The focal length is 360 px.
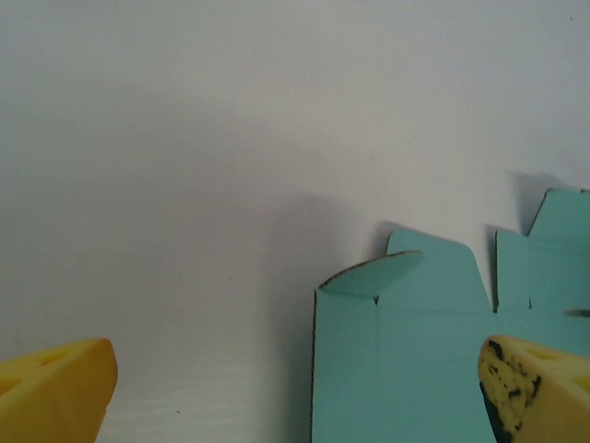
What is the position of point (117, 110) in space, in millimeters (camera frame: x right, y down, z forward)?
(-65, -41, 133)

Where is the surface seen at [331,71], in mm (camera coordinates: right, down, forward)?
(21, -79, 191)

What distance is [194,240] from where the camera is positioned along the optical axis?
13.8cm

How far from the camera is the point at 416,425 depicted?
0.17 meters

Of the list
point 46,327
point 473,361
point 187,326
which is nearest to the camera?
point 46,327

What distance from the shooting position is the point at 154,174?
13.5 centimetres

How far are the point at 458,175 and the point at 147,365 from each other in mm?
201

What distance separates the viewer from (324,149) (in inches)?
6.99

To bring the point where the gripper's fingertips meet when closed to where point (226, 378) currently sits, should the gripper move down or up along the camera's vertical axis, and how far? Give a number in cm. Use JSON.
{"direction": "down", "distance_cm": 2.3}

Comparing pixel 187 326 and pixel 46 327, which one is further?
pixel 187 326

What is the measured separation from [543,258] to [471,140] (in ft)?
0.32

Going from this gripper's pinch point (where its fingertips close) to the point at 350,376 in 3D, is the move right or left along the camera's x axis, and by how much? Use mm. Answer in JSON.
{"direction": "right", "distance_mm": 24}

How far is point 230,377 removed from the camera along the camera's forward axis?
13.3 cm

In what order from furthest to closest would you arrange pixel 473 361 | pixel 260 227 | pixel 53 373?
1. pixel 473 361
2. pixel 260 227
3. pixel 53 373

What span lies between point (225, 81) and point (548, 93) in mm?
303

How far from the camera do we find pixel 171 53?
0.15m

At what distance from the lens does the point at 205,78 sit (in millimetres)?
154

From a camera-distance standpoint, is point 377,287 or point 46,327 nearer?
point 46,327

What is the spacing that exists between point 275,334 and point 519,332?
0.550 feet

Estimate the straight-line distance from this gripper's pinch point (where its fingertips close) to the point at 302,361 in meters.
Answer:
0.06

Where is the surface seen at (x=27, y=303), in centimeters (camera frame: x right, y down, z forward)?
(-8.0, 2.5, 10.9)

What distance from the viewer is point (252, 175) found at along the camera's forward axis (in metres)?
0.15

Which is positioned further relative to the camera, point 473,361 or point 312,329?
point 473,361

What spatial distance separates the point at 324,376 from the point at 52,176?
0.13 m

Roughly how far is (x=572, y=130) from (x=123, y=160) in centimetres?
37.3

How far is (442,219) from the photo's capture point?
8.28 inches

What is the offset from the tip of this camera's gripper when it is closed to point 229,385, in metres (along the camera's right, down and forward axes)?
(-0.025, 0.026, 0.040)
